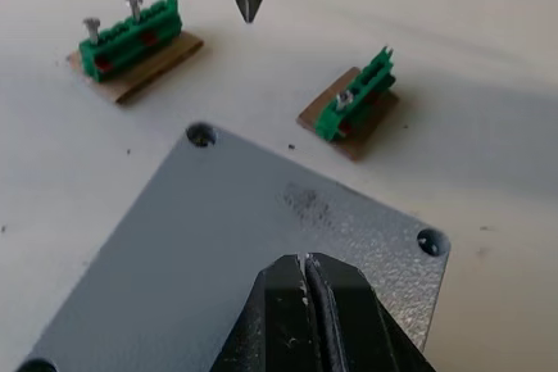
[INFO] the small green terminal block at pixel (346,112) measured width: 1.3 centimeters
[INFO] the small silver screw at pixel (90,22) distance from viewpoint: 18.2 centimeters
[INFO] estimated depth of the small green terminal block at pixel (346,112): 19.4 centimeters
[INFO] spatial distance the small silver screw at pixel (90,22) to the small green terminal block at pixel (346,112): 10.0 centimeters
